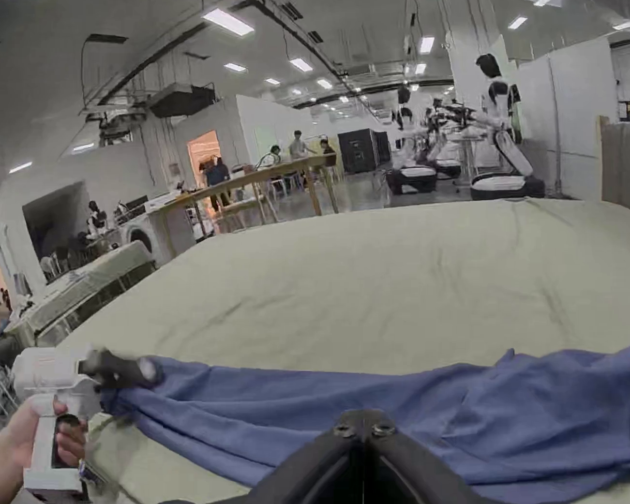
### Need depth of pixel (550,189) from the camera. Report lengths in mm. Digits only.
2485

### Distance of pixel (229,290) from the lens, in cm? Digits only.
65.6

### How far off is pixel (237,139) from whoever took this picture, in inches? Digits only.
270.7

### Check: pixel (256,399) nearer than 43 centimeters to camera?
Yes

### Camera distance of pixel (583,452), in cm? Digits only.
10.1

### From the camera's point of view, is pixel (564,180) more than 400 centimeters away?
No

